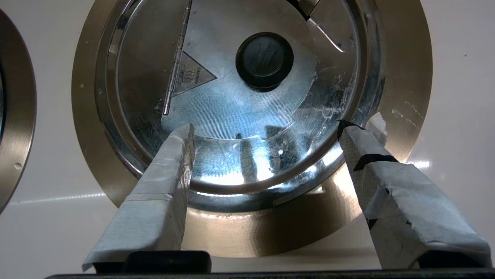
If you read the image row by row starting at the bottom edge, which of the lid or the knob comes up first?

the lid

If y increases upward from the bottom of the image, is the y of the lid minus the y of the knob positive or negative?

negative

